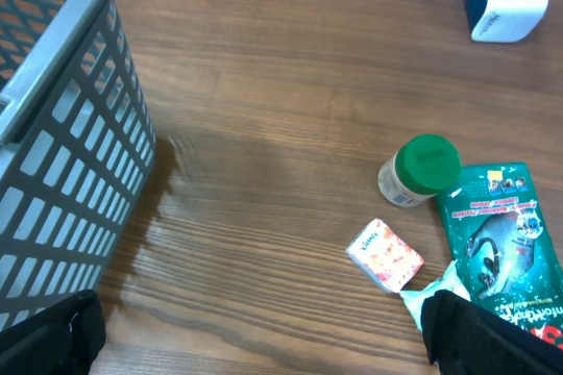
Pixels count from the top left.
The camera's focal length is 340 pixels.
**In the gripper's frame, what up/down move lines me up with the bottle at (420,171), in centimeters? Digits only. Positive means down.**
+7.3

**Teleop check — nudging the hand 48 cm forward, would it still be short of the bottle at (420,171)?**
No

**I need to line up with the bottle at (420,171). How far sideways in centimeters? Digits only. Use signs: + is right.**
+16.6

